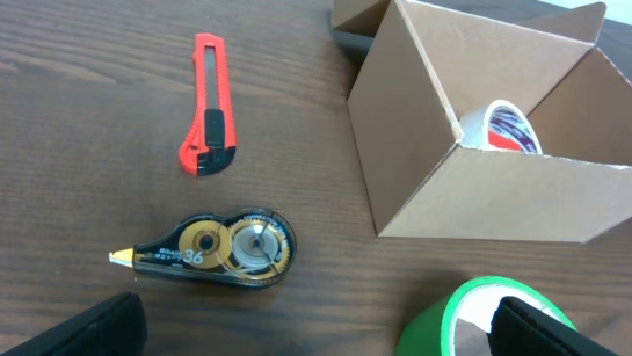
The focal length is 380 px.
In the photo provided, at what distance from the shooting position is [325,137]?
1.131ft

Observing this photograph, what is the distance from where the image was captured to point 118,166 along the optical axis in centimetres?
26.4

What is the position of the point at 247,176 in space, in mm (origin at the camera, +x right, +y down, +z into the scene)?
(-52, -1, 289)

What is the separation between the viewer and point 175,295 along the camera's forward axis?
0.217 m

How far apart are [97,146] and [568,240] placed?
383 mm

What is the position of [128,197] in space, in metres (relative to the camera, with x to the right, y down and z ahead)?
(-0.125, 0.013, 0.250)

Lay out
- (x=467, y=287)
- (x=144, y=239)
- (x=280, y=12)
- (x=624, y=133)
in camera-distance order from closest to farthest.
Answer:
(x=467, y=287) → (x=144, y=239) → (x=624, y=133) → (x=280, y=12)

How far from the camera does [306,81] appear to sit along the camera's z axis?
15.54 inches

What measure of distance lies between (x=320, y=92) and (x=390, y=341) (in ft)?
0.818

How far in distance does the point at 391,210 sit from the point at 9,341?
0.224 m

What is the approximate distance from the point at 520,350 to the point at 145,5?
459mm

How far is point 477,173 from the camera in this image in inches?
8.35

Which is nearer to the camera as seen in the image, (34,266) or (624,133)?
(34,266)

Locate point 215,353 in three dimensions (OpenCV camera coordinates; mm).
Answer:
(-55, 95, 203)

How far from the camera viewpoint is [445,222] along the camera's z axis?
10.49 inches

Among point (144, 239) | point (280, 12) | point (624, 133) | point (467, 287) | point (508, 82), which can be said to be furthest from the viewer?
point (280, 12)

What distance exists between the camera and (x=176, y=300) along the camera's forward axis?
0.215 m

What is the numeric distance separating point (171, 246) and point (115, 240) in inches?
1.54

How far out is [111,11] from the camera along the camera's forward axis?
15.16 inches

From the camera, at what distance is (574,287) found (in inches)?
12.18

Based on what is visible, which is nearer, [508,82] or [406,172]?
[406,172]

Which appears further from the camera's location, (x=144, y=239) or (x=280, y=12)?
(x=280, y=12)

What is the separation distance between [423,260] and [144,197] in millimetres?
205
